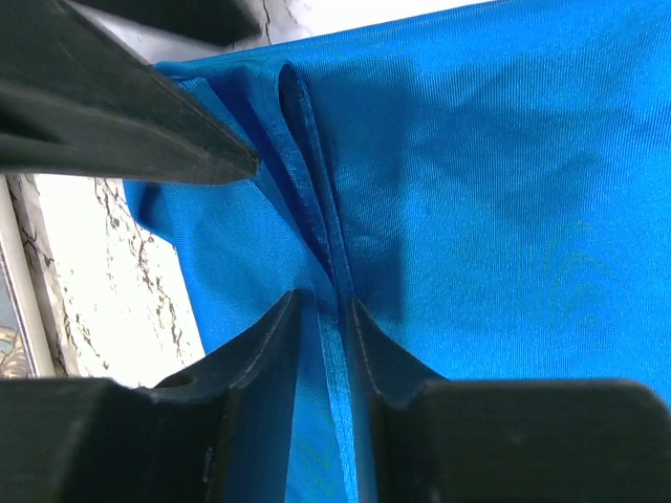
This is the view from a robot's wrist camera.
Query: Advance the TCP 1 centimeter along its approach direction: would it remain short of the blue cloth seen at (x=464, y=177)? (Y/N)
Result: Y
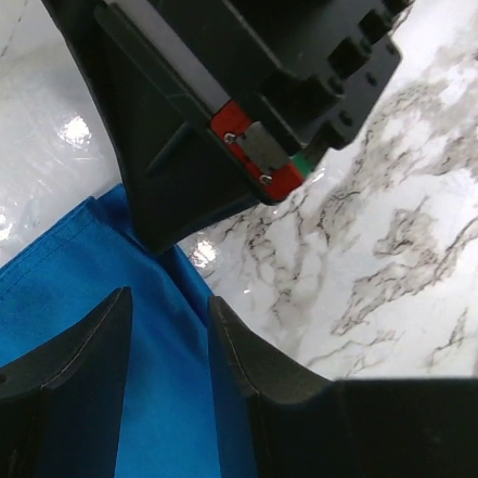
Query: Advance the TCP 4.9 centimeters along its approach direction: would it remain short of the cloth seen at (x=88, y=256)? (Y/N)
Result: N
